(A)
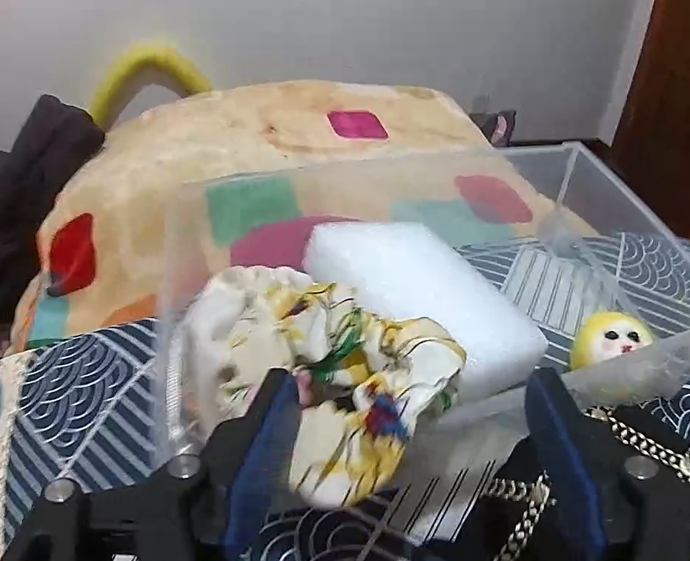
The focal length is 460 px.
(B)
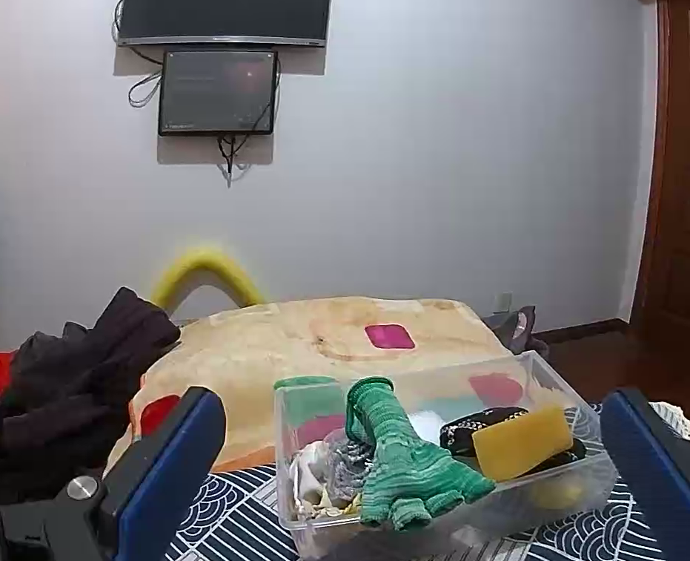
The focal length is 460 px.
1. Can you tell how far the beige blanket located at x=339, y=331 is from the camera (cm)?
90.3 cm.
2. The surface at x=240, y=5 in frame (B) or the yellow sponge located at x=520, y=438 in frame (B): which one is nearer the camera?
The yellow sponge located at x=520, y=438 in frame (B).
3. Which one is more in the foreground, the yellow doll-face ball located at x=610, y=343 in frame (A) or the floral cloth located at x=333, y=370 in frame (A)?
The floral cloth.
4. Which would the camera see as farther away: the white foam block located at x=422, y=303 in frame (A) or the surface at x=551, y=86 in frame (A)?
The surface at x=551, y=86 in frame (A).
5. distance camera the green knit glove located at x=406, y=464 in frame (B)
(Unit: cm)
26.1 cm.
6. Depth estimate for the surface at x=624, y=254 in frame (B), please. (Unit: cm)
213.3 cm.
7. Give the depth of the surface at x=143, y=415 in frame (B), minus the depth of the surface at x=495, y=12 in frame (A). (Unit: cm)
-82.4 cm.
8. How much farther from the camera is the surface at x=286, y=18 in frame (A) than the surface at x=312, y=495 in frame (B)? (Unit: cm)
97.3 cm.
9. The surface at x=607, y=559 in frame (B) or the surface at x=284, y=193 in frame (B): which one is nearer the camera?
The surface at x=607, y=559 in frame (B).
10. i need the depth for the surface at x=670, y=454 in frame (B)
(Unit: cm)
7.3 cm.
